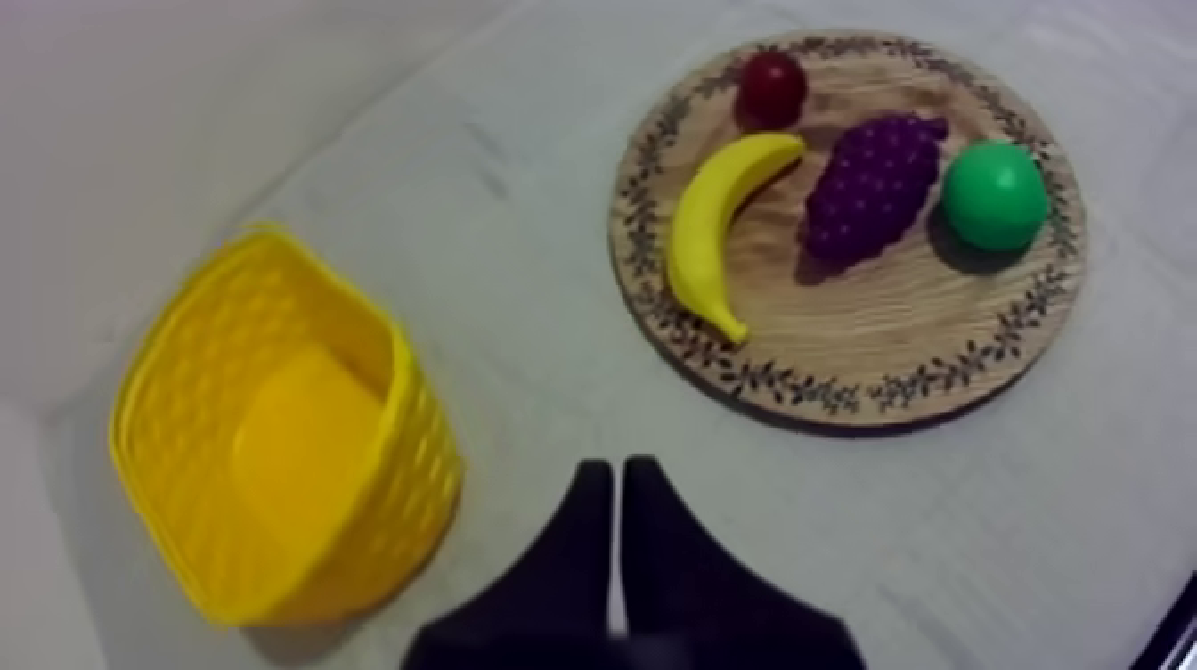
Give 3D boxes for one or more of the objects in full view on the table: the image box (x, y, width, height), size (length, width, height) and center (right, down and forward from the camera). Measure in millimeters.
yellow plastic basket: [110, 226, 351, 399], [240, 195, 112], [-199, 62, 404] mm

